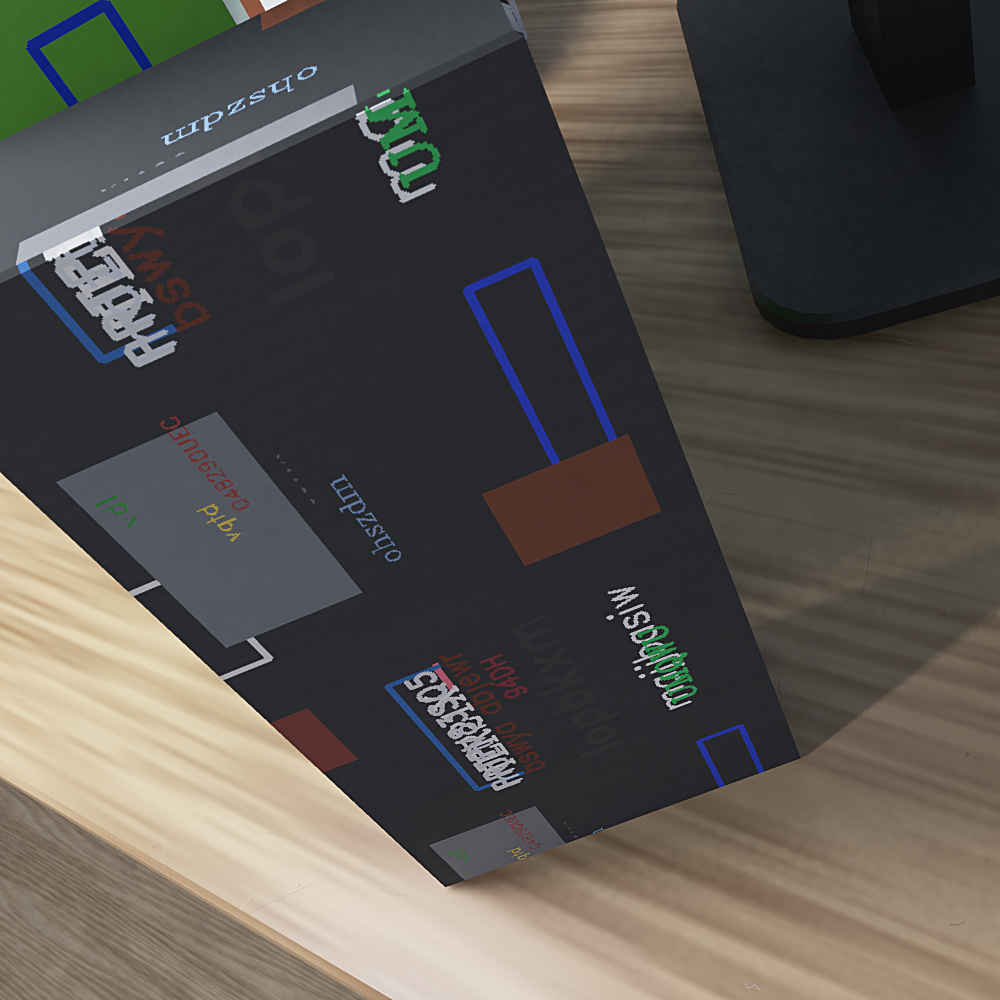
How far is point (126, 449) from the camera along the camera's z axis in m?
0.154

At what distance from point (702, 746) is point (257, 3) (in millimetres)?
335

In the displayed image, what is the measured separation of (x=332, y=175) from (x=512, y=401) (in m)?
0.043

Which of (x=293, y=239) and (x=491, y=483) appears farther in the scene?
(x=491, y=483)

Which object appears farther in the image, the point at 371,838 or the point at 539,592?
the point at 371,838

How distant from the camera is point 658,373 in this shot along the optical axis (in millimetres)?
338

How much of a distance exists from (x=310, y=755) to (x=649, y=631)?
67 mm

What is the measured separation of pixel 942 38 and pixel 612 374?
0.242 m

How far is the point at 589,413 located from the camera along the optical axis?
0.165 m

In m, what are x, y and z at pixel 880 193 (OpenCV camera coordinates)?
(0.111, -0.089, 0.336)

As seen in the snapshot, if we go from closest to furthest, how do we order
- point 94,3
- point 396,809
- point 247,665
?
point 94,3 < point 247,665 < point 396,809

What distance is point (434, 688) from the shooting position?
20.6 centimetres

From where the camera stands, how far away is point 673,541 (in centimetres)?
18.9

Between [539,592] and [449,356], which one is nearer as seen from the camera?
[449,356]

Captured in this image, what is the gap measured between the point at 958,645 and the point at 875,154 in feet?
0.546

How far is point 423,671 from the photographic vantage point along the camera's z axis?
0.202 m

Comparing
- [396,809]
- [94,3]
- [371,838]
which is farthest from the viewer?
[371,838]

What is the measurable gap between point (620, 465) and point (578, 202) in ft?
0.153

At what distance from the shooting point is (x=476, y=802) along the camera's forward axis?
23.7 centimetres

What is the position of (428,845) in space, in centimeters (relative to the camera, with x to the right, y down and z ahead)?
(-1.5, 7.4, 24.6)

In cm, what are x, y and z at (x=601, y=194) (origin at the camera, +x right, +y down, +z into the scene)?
(3.5, -10.7, 40.3)

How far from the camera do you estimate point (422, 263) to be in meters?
0.142

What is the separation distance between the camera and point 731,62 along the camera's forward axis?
15.96 inches
